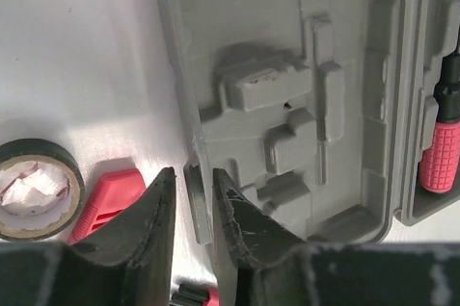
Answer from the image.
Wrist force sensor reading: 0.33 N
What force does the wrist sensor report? The wrist sensor reports a force of 0.33 N.
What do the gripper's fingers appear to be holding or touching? They appear to be at the edge of a grey plastic case.
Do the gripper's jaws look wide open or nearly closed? Nearly closed
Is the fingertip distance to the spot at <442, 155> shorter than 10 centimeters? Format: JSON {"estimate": false}
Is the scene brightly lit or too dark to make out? Brightly lit
